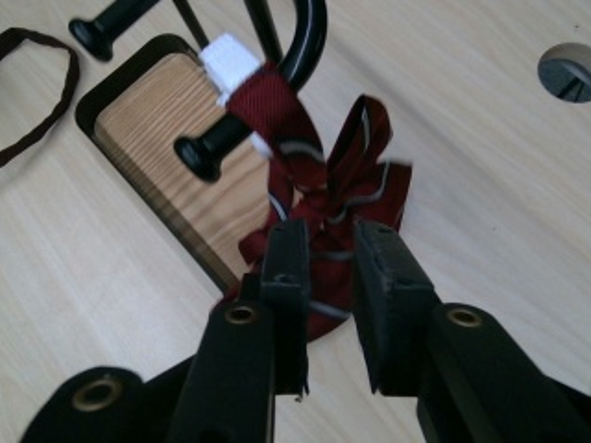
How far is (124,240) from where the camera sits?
0.952 ft

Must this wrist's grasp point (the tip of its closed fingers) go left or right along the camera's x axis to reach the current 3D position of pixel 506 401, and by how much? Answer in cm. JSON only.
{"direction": "right", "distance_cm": 2.0}

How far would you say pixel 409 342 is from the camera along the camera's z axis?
74 mm

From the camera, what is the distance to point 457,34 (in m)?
0.307

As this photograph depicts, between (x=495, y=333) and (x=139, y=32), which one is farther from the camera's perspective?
(x=139, y=32)

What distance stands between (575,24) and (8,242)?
45.6cm

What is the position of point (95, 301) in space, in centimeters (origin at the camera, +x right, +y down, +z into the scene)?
(-14.2, 5.7, 28.1)

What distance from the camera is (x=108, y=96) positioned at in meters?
0.303

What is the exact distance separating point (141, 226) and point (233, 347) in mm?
252

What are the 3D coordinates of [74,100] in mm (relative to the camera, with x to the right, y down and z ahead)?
(-180, -99, 323)

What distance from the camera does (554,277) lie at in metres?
0.258

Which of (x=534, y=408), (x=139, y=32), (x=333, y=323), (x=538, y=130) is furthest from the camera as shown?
(x=139, y=32)

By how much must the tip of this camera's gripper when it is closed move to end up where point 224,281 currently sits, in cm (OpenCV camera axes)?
(-5.5, 3.4, 15.5)

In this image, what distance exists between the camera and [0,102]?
33.0cm

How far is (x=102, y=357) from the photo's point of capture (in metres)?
0.271

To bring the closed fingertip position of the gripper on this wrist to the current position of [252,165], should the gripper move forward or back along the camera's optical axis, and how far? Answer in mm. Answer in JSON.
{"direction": "forward", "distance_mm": 172}

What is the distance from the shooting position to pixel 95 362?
0.271 metres

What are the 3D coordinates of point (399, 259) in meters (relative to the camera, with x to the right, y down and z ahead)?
(0.021, 0.008, 0.082)

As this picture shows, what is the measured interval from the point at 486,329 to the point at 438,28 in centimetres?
30.5

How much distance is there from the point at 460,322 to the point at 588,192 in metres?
0.264

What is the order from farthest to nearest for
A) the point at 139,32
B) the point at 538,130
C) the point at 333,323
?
1. the point at 139,32
2. the point at 538,130
3. the point at 333,323

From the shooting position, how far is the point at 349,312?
254mm

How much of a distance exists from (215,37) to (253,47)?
0.034 metres

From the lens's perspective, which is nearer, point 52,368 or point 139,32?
point 52,368

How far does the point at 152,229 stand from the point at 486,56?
10.99 inches

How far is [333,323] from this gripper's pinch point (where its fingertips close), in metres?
0.155

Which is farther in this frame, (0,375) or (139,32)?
(139,32)
